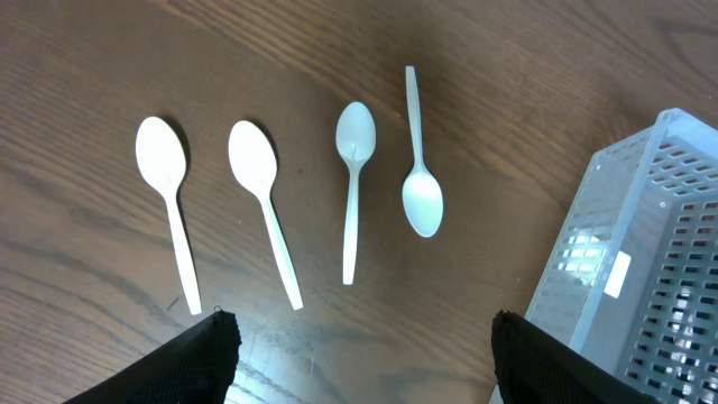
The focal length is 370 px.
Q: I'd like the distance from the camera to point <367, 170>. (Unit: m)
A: around 0.341 meters
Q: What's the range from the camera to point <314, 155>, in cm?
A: around 33.6 centimeters
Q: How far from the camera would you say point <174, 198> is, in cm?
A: around 31.2 centimeters
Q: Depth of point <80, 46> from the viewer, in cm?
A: around 32.1 centimeters
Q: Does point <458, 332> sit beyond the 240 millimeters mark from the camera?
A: yes
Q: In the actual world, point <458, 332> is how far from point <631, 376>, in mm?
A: around 165 millimeters
